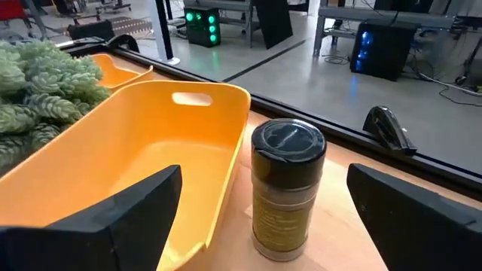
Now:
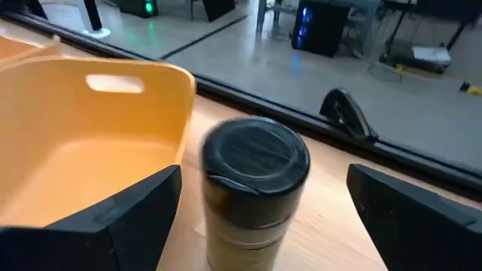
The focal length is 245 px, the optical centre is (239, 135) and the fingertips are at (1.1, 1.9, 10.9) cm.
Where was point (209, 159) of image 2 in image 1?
[257, 140]
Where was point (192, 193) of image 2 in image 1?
[244, 185]
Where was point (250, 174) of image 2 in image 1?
[282, 150]
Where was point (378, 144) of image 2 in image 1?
[417, 158]
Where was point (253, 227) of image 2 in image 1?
[284, 190]
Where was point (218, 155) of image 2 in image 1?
[261, 138]
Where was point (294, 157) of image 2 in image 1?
[315, 142]
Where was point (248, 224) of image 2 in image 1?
[281, 187]
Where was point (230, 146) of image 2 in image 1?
[271, 133]
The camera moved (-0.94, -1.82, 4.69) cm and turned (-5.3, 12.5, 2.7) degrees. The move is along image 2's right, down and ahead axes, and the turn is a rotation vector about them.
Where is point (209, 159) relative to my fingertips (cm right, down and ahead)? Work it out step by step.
In image 1: (257, 140)
Lens distortion: small
Corrected for the turn = (257, 140) rotated by (5.3, -12.5, -2.7) degrees = (203, 118)
Shift in y = 118 − 159 = -41 px
Pixels from centre = 118 − 135 = -17 px
Depth = (focal length × move down − pixels from centre × move ahead) / shift = (245 × (-1.82) − (-17) × 4.69) / (-41) = (-445.9 − (-79.73)) / (-41) = -366.17 / (-41) = 8.9 cm
Right of the camera = (x − centre x) × depth / focal length = (209 − 239) × 8.9 / 245 = -1.1 cm
Down from the camera = (y − centre y) × depth / focal length = (159 − 135) × 8.9 / 245 = 0.9 cm
Offset = (right, down, depth) − fingertips = (-1.1, 0.9, 8.9) − (1.1, 1.9, 10.9) = (-2.2, -1.0, -2.0) cm
If I closed now, would that point be between the fingertips? maybe
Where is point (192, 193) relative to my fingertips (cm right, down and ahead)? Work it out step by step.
In image 1: (244, 185)
Lens distortion: small
Corrected for the turn = (244, 185) rotated by (5.3, -12.5, -2.7) degrees = (192, 163)
Shift in y = 163 − 193 = -30 px
Pixels from centre = 163 − 135 = 28 px
Depth = (focal length × move down − pixels from centre × move ahead) / shift = (245 × (-1.82) − 28 × 4.69) / (-30) = (-445.9 − 131.32) / (-30) = -577.22 / (-30) = 19.2 cm
Right of the camera = (x − centre x) × depth / focal length = (192 − 239) × 19.2 / 245 = -3.7 cm
Down from the camera = (y − centre y) × depth / focal length = (193 − 135) × 19.2 / 245 = 4.5 cm
Offset = (right, down, depth) − fingertips = (-3.7, 4.5, 19.2) − (1.1, 1.9, 10.9) = (-4.8, 2.6, 8.3) cm
If I closed now, would that point be between the fingertips? no
